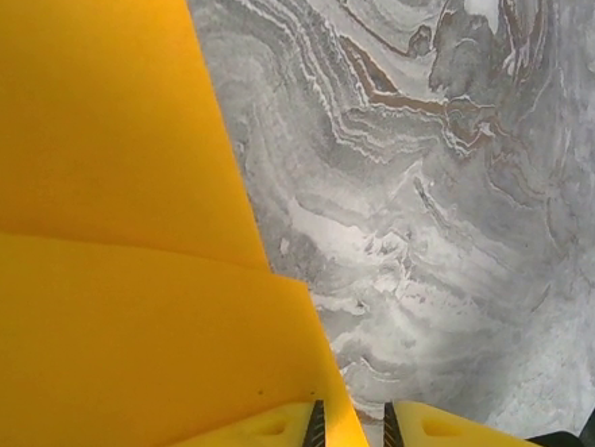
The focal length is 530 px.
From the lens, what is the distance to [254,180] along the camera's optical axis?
0.290 ft

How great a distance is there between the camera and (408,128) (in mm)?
120

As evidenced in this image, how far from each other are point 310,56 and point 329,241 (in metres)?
0.036

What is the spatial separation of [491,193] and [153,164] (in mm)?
125

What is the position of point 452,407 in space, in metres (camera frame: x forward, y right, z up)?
(0.176, 0.053, -0.063)

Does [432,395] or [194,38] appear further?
[432,395]

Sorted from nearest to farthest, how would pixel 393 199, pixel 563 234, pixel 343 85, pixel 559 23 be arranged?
pixel 343 85 < pixel 393 199 < pixel 559 23 < pixel 563 234

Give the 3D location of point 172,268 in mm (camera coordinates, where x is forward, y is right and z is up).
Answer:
(69, -16, -6)

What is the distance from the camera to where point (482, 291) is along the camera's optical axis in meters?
0.174

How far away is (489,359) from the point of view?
0.639ft

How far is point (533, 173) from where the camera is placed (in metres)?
0.189

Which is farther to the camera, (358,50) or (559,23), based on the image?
(559,23)

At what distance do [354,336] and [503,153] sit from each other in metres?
0.084

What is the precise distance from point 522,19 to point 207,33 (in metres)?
0.117

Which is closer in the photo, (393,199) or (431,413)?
(431,413)

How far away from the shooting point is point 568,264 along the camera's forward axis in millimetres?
255

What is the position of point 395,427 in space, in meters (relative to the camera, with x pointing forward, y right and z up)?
(0.077, 0.015, -0.030)

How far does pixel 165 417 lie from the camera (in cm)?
7.1

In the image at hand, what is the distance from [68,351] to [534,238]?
0.623ft

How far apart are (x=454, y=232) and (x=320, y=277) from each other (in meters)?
0.058

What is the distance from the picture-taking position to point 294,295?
0.085 m

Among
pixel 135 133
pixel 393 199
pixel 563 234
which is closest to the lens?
pixel 135 133

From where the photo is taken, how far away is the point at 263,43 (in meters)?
0.084
